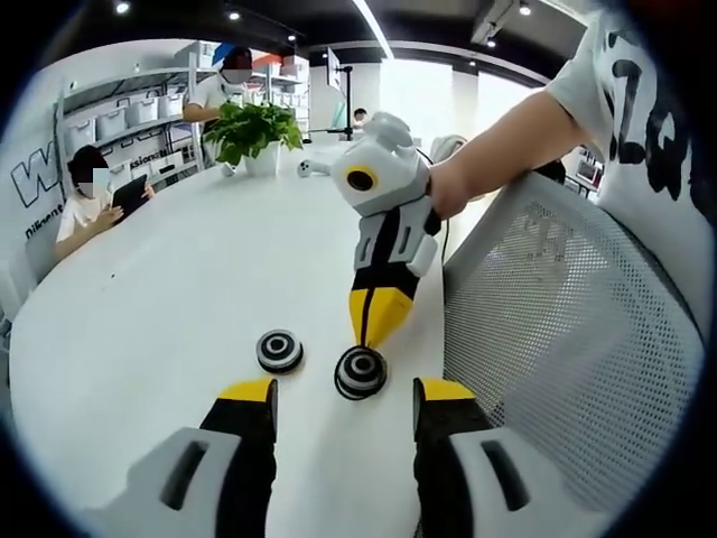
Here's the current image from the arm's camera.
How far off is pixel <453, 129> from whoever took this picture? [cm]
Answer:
418.5
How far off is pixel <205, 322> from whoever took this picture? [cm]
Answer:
24.0
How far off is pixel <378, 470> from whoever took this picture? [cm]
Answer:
13.1
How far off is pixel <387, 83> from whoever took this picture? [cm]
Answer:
395.6
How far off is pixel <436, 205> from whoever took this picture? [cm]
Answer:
22.4
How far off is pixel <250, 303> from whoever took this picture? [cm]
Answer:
26.9
